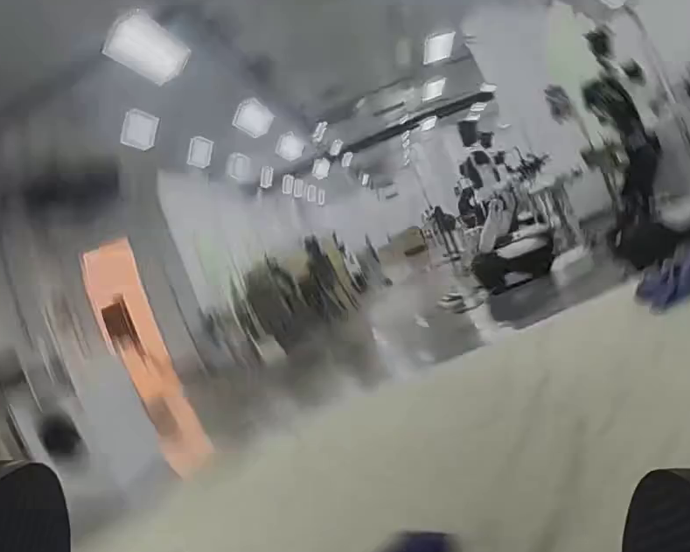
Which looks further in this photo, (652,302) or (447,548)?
(652,302)

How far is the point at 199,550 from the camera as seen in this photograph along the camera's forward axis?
676mm

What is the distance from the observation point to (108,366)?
274.4 centimetres

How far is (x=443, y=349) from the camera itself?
329.9cm

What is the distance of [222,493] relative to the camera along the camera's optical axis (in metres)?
0.89

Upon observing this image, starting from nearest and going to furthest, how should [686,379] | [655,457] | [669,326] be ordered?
[655,457]
[686,379]
[669,326]

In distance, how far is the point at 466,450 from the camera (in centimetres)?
67.5

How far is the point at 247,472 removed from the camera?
95.5cm

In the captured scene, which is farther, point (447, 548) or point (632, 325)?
point (632, 325)

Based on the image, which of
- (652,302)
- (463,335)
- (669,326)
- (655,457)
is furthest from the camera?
(463,335)

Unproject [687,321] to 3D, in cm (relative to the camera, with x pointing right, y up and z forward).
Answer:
(57.1, -8.8, 70.3)

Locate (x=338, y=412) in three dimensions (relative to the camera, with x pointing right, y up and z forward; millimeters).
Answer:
(-14, -315, 1122)

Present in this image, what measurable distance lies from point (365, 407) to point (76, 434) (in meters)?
2.27

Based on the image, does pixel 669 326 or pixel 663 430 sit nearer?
pixel 663 430

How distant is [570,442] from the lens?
1.825 ft

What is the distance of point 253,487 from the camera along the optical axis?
2.840 feet

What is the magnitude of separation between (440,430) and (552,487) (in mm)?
313

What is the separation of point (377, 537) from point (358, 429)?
417 millimetres

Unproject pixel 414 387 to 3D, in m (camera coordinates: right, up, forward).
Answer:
(0.152, -0.248, 1.082)

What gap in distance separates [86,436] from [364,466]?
2405 millimetres

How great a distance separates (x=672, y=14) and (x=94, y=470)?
15.648ft

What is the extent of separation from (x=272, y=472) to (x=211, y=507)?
0.14 metres

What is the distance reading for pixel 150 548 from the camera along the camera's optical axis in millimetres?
736
